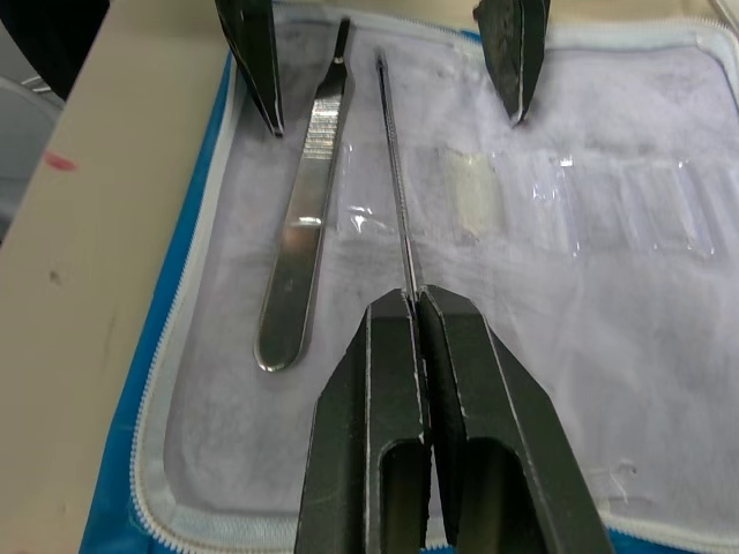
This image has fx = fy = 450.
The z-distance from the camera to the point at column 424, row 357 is 9 centimeters.
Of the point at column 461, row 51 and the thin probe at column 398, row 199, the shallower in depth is the thin probe at column 398, row 199.
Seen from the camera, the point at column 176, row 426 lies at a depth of 10 centimeters.
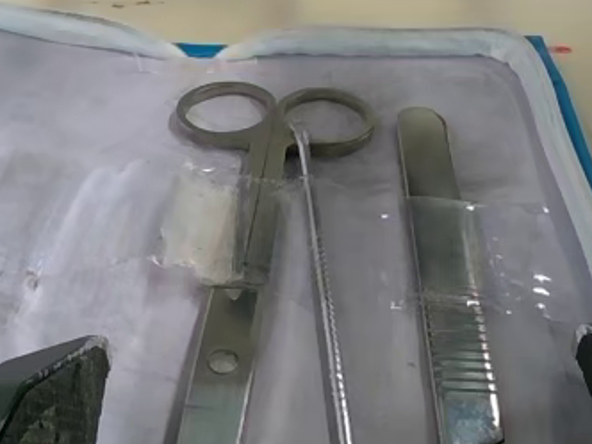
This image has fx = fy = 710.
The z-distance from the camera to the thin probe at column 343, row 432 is 9 centimeters.
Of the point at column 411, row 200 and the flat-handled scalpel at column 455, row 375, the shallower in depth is the flat-handled scalpel at column 455, row 375.
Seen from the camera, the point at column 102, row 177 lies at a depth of 14 centimeters.
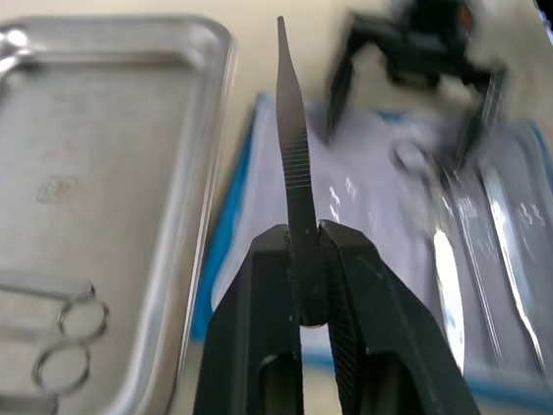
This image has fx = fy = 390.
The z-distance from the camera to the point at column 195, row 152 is 24 centimeters.
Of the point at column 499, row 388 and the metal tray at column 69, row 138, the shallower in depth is the point at column 499, row 388.
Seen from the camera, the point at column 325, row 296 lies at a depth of 8 centimeters.
